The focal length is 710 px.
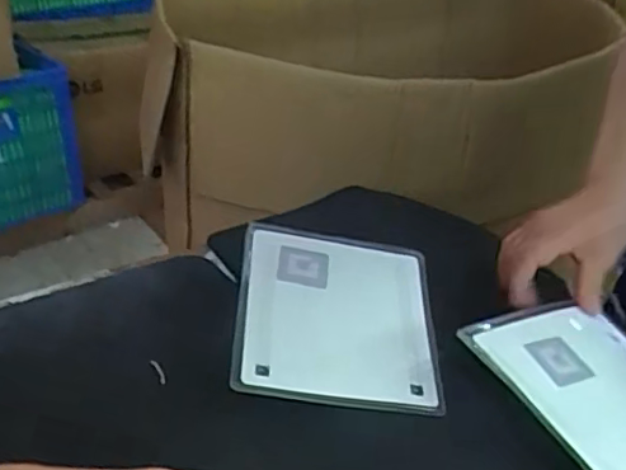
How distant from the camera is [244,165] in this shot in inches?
36.15

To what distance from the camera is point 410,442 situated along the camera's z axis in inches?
18.70

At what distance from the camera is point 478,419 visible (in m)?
0.47

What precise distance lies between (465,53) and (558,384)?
0.94 metres

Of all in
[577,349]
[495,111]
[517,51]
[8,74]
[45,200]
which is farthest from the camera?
[45,200]

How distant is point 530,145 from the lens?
2.646 feet

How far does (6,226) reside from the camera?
192.5cm

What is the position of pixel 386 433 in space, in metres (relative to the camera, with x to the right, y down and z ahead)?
(0.052, 0.139, 0.481)

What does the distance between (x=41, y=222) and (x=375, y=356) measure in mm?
1668

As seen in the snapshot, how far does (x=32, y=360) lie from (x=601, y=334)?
0.44 metres

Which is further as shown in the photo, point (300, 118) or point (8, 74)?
point (8, 74)

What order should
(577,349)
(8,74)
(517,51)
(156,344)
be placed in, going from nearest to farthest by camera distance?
(577,349), (156,344), (517,51), (8,74)

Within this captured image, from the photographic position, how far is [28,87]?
6.011 feet

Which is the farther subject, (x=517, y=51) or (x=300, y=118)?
(x=517, y=51)

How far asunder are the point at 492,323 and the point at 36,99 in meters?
1.64

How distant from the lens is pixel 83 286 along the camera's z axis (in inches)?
25.29

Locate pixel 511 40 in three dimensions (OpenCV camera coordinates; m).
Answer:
(0.342, -0.331, 1.256)

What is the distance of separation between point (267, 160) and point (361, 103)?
17.7cm

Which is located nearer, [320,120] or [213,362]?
[213,362]

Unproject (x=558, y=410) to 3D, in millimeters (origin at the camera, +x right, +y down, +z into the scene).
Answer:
(158, 113, 441)

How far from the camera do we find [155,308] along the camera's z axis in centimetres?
59.9

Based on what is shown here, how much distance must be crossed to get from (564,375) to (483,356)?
0.06m

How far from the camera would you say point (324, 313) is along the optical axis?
21.16 inches
